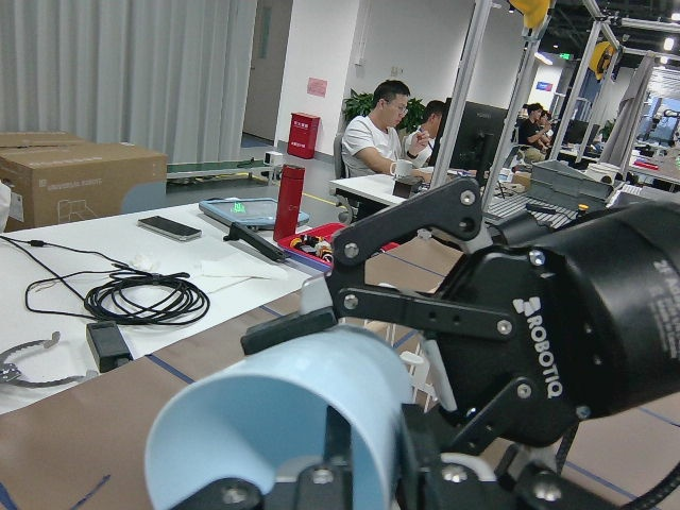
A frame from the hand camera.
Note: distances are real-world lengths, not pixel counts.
The segment joining the spot at [91, 111] and the spot at [466, 434] has a length of 403.6 centimeters.
In the comparison between the spot at [91, 111] and the spot at [466, 434], the closer to the camera is the spot at [466, 434].
The spot at [50, 35] has a depth from the camera of 321.5 centimeters.
